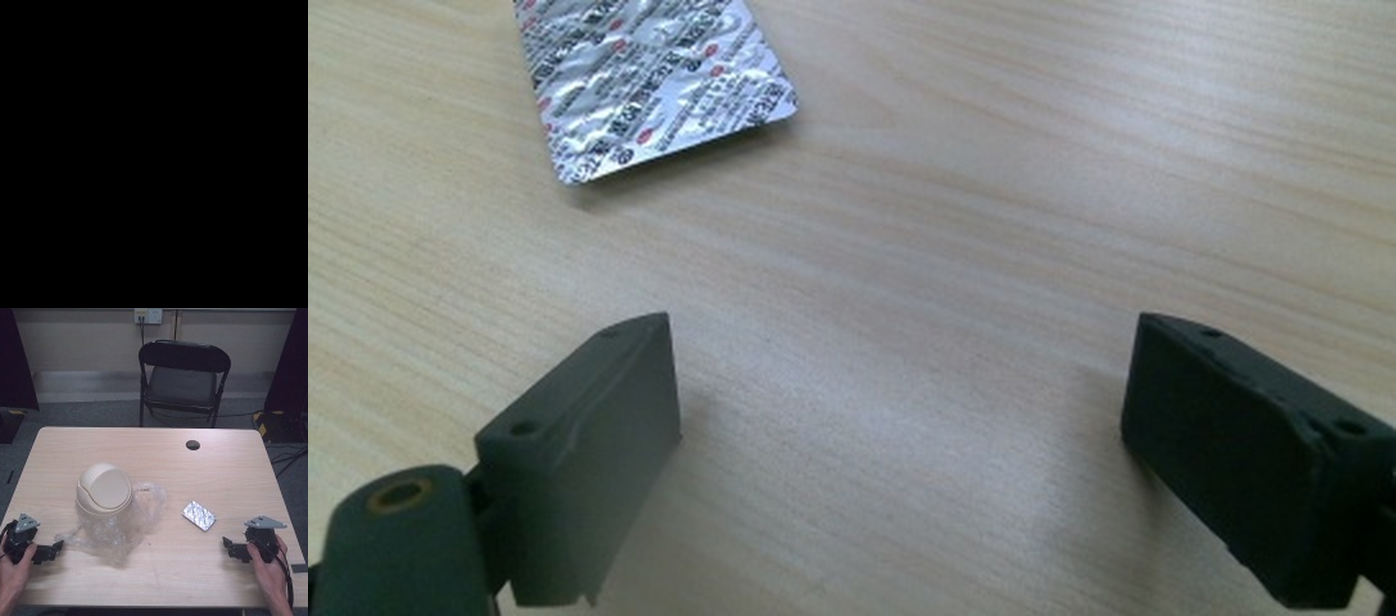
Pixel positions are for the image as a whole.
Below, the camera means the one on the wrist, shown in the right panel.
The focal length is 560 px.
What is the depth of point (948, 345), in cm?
11.3
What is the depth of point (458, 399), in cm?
10.7
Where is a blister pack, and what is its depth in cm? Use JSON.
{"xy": [650, 78], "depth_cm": 13.6}
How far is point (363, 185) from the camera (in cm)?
13.2
